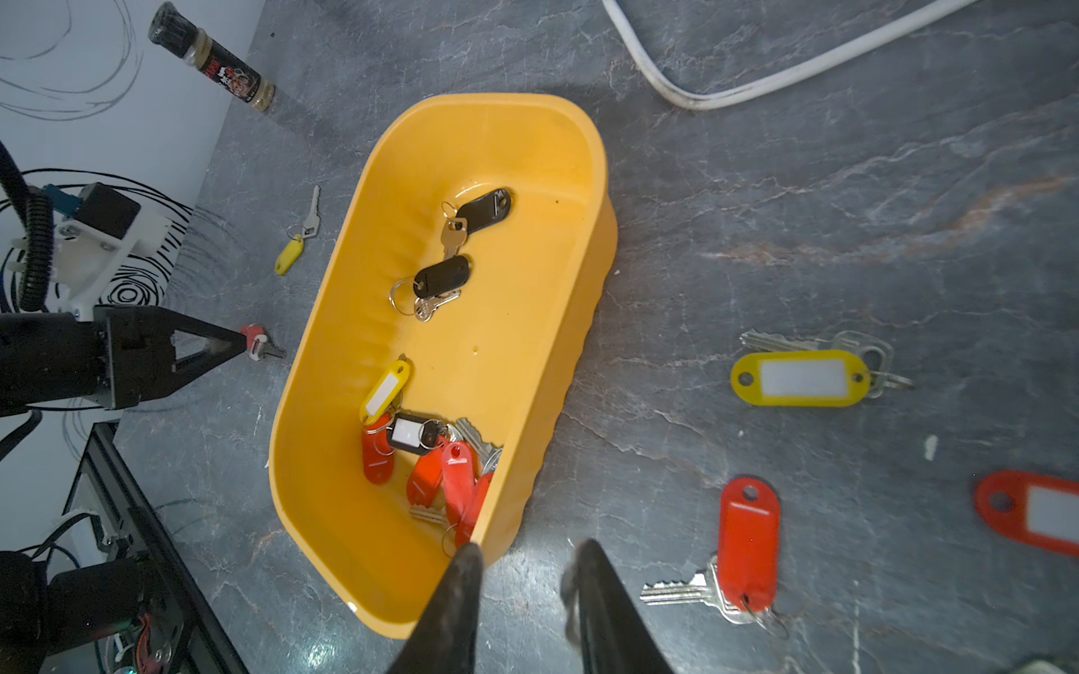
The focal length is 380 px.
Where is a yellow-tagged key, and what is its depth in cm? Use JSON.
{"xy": [799, 377], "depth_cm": 16.2}
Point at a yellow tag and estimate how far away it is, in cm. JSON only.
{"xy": [294, 249], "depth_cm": 37.7}
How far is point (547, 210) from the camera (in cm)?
24.0
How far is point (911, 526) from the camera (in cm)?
14.0
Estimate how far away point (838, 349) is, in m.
0.159
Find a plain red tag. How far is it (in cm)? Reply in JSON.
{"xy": [747, 504], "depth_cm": 16.3}
